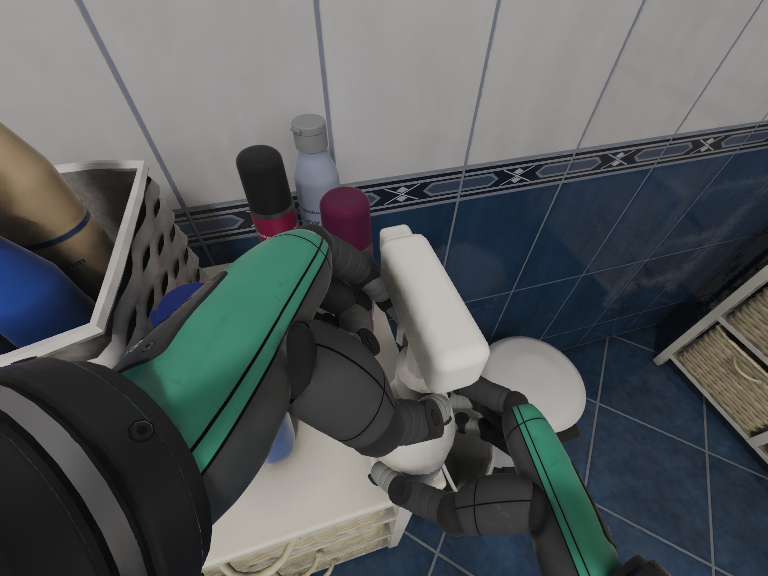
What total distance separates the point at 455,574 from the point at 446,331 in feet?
3.21

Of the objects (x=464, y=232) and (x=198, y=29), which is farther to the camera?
(x=464, y=232)

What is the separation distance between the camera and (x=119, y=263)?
21.7cm

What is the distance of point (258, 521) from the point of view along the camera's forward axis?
11.63 inches

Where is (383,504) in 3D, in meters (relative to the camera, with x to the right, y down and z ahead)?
(0.000, 0.190, 0.305)

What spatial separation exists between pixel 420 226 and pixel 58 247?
0.47 meters

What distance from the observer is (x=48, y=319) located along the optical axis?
19.3cm

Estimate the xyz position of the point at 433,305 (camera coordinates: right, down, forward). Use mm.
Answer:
(20, 7, 138)

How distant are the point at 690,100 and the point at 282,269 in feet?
2.48

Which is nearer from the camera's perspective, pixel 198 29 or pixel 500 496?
pixel 500 496

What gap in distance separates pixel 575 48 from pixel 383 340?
0.44m

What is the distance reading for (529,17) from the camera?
1.321 ft

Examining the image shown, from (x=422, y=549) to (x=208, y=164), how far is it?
961 mm

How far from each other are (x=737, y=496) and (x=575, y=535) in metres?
1.25

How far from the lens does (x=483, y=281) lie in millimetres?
777

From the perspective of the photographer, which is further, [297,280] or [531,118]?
[531,118]

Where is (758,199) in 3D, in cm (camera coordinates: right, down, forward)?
(91.5, -21.6, 85.2)

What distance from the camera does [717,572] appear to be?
0.84m

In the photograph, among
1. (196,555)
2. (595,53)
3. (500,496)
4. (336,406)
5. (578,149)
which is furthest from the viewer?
(578,149)

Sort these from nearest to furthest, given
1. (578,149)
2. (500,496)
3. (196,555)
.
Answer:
(196,555)
(500,496)
(578,149)

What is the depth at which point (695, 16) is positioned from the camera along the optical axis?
18.06 inches

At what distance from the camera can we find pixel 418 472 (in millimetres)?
230

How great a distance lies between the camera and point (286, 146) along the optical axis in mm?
433
